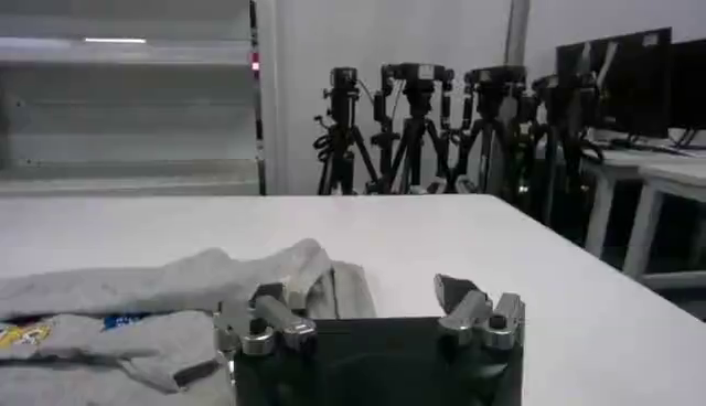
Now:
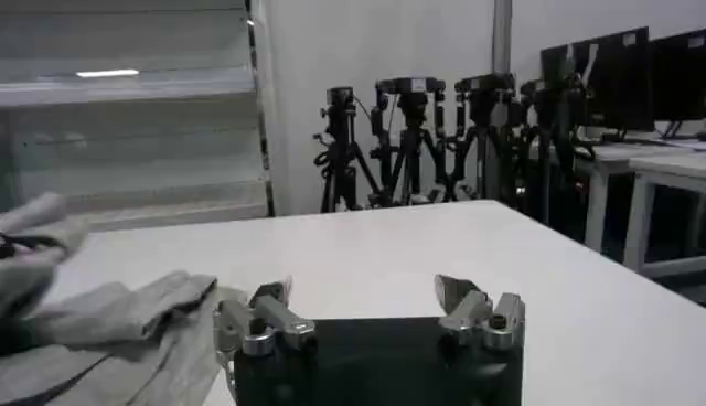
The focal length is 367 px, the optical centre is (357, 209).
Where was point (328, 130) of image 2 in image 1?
[329, 112]
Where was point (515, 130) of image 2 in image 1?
[523, 127]
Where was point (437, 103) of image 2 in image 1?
[444, 92]
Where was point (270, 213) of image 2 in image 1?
[262, 192]
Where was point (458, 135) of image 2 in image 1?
[463, 127]
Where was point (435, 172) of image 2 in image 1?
[436, 164]
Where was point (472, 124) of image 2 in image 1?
[479, 117]
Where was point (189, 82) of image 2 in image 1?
[186, 50]
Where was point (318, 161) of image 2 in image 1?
[317, 144]
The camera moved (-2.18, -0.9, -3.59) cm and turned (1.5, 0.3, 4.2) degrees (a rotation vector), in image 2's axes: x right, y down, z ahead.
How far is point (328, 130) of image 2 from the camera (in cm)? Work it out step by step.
Same point in image 1: (329, 112)
Lens distortion: small
Without the rotation = (329, 112) rotated by (-1.5, -0.3, -4.2) degrees = (321, 125)
Parallax in x = 321 − 328 = -7 px, too small to triangulate
Estimated depth ≈ 123.7 cm
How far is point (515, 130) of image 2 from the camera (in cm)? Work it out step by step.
Same point in image 1: (523, 127)
Lens distortion: small
Without the rotation = (523, 127) rotated by (-1.5, -0.3, -4.2) degrees = (514, 125)
Parallax in y = 125 − 130 = -5 px, too small to triangulate
Estimated depth ≈ 130.4 cm
